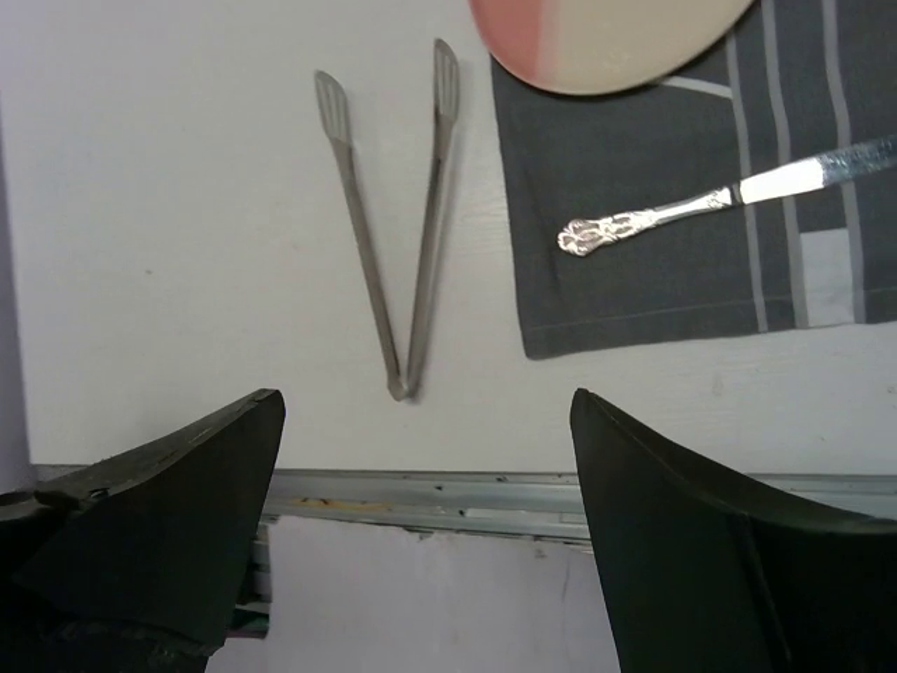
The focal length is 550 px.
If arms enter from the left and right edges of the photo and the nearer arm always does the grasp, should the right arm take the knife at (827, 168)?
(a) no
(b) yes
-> b
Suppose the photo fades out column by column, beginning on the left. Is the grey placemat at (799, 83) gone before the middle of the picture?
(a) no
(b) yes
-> a
